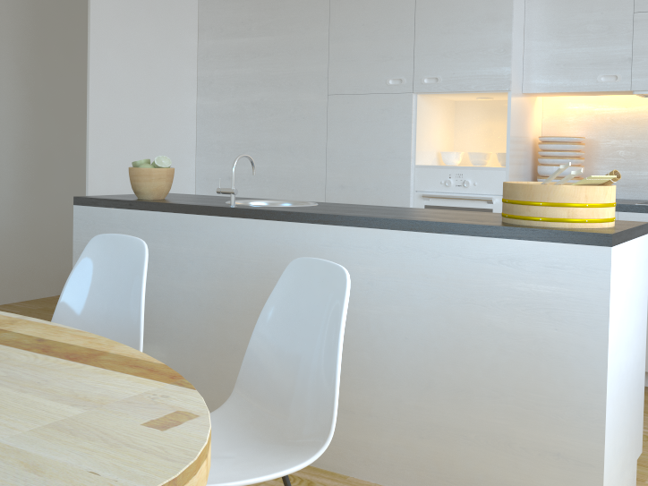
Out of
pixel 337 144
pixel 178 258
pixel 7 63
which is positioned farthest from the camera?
pixel 7 63

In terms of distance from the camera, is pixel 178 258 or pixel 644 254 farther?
pixel 178 258

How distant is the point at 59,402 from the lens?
1.41 meters

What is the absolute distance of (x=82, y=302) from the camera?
2.56 meters

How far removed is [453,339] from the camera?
268 cm

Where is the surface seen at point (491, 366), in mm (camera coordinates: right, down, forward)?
(548, 401, 2616)

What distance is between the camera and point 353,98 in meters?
4.88

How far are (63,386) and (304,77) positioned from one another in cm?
382

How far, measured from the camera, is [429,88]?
459 centimetres

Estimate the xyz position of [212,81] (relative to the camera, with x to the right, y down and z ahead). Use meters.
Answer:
(-0.78, -1.13, 5.48)

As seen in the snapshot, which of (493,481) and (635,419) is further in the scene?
(635,419)

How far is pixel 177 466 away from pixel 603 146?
4.08 m

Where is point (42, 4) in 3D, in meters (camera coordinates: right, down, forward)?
(-2.16, -1.83, 6.00)

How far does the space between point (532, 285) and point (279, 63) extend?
3.10 m

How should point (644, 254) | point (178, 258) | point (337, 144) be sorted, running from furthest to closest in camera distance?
point (337, 144)
point (178, 258)
point (644, 254)

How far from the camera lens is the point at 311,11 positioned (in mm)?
4993

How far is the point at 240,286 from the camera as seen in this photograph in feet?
10.4

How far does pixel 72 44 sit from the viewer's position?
6.26 meters

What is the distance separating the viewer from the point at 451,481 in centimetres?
273

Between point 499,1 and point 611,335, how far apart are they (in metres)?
2.49

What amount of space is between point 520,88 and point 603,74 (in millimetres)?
459

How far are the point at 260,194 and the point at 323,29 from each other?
3.87 feet

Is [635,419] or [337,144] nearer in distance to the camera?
[635,419]
